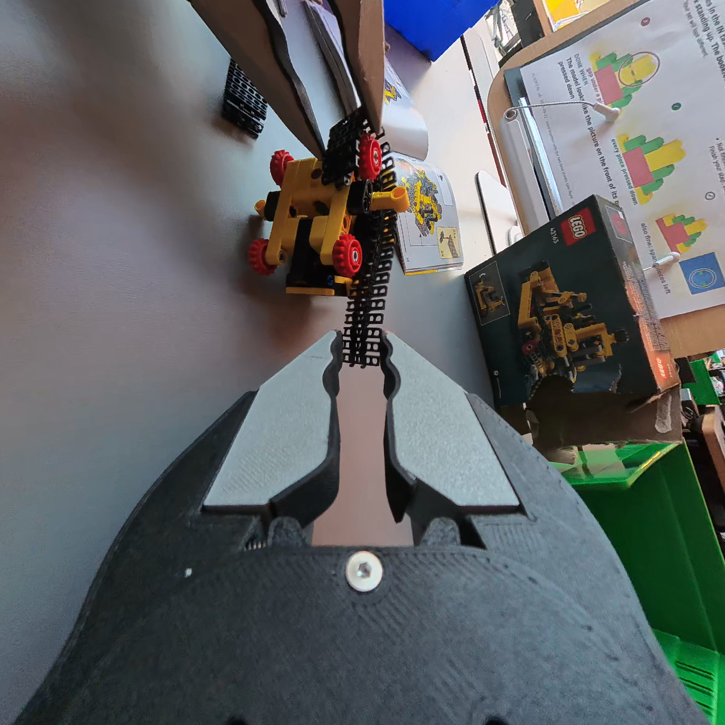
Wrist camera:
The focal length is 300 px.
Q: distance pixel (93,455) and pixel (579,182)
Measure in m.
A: 0.415 metres.
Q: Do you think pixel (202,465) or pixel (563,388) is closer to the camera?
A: Pixel (202,465).
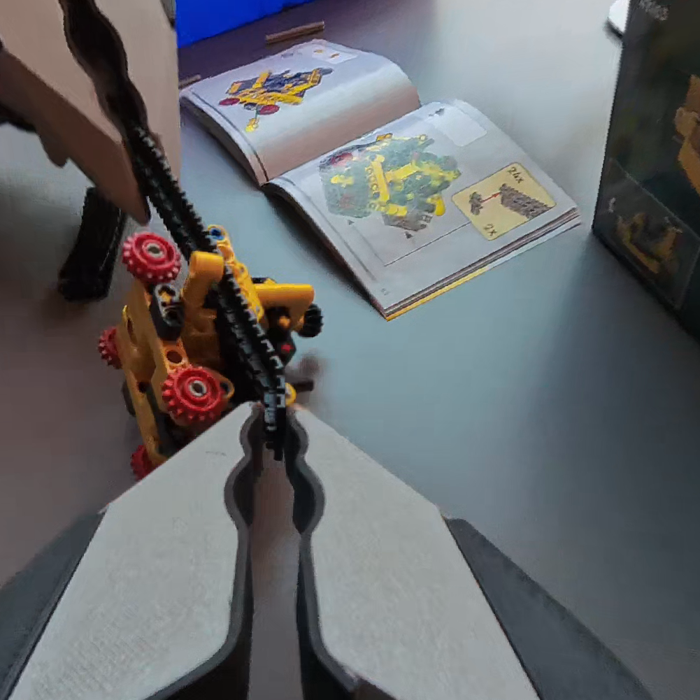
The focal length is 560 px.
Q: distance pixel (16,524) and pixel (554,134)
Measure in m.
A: 0.310 metres.
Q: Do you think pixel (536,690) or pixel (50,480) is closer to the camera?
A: Pixel (536,690).
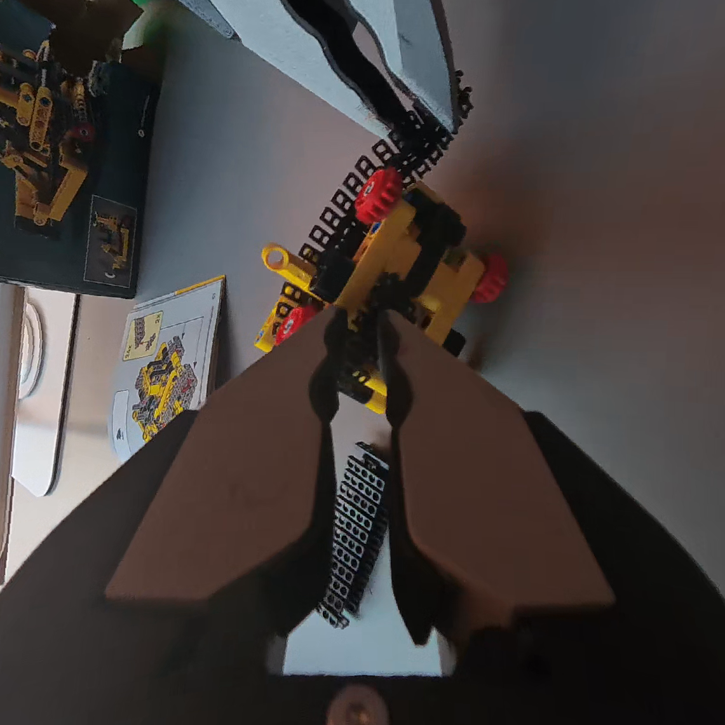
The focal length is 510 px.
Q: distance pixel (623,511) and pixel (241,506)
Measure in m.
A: 0.057 metres.
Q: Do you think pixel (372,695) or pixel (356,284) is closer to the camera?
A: Pixel (372,695).
